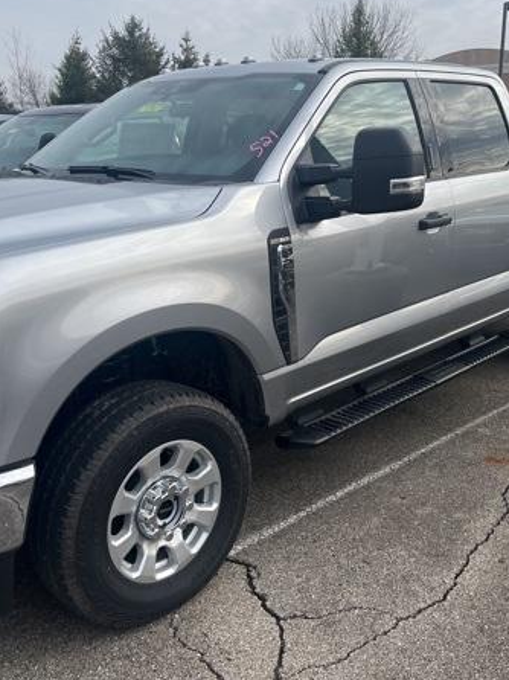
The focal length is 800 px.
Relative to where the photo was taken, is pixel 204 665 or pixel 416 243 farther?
pixel 416 243

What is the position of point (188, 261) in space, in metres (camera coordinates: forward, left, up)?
(2.73, 0.23, 0.27)

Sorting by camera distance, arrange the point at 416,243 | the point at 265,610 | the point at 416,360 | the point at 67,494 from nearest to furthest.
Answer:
the point at 67,494 < the point at 265,610 < the point at 416,243 < the point at 416,360

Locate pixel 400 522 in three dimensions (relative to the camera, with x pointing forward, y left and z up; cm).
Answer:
(356, -64, -80)

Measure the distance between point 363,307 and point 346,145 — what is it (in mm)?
735

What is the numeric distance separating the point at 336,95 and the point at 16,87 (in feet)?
139

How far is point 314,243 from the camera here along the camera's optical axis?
3197 mm

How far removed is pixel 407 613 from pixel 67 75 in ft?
111

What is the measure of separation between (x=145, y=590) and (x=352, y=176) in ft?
5.51

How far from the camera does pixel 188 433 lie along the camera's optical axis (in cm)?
279

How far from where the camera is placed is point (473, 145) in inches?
174

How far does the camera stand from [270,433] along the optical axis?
462 cm

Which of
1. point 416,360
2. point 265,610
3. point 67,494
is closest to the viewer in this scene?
point 67,494

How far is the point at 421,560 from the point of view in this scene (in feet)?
10.7

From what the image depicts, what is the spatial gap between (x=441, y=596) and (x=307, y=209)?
1556 millimetres

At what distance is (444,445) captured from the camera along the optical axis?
4359 mm

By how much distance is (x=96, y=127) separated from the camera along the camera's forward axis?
3.99 meters

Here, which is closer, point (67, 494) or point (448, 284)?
point (67, 494)

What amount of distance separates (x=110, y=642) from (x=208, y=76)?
8.66 ft

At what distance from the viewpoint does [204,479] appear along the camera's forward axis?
9.57ft

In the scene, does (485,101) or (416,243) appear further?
(485,101)

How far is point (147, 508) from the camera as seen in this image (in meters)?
2.76

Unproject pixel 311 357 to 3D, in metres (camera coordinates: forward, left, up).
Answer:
(3.32, -0.24, -0.07)
